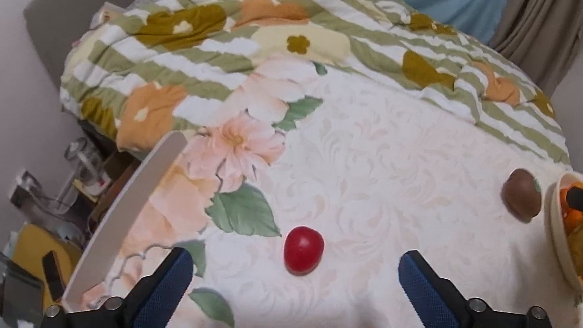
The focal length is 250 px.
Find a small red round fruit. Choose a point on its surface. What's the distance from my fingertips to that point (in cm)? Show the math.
Where the fingertips would meet: at (296, 245), depth ≈ 13.1 cm
Small red round fruit: at (304, 244), depth ≈ 17.9 cm
Forward = object depth − fingertip depth = 17.9 − 13.1 = 4.8 cm
Right of the fingertips ≈ 0.5 cm
Down from the fingertips ≈ 1.2 cm
Straight-line distance = √(forward² + right² + down²) = √(4.8² + 0.5² + 1.2²) = 5.0 cm
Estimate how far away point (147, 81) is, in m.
0.595
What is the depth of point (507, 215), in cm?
21.8
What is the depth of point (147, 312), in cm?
6.4
